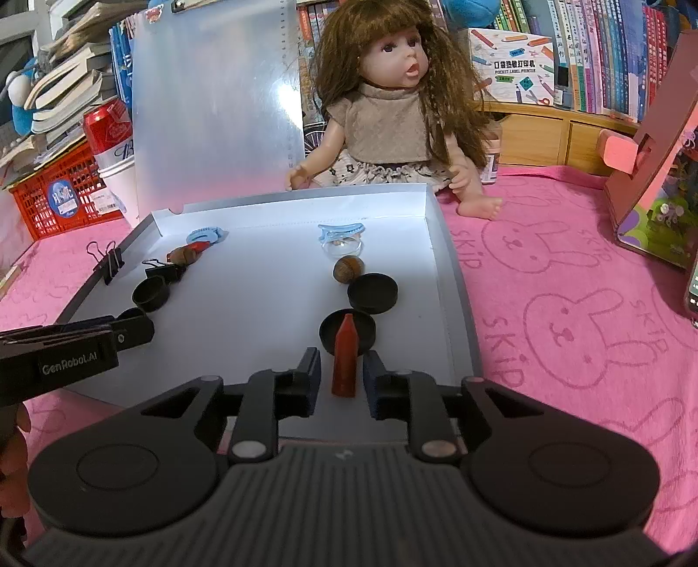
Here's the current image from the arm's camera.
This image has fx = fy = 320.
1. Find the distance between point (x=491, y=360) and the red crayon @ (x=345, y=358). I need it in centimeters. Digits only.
8.5
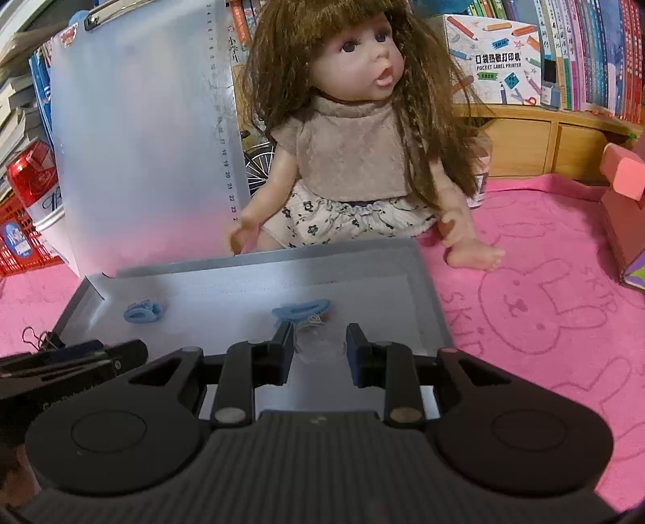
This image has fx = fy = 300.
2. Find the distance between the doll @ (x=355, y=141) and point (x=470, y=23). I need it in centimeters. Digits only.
18.7
